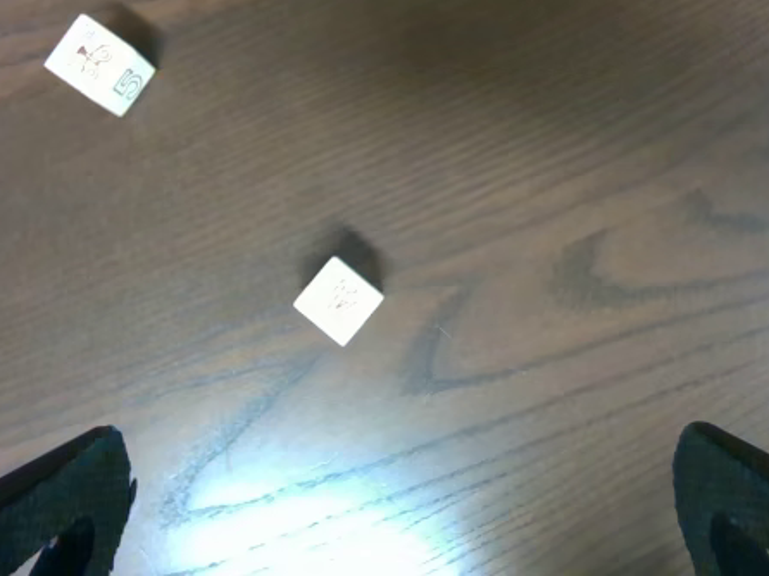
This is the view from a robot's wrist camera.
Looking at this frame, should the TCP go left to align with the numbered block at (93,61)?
Yes.
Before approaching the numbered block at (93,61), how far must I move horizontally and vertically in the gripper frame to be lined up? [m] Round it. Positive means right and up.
(-0.14, 0.05)
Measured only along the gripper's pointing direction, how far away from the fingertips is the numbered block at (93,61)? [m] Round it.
0.20
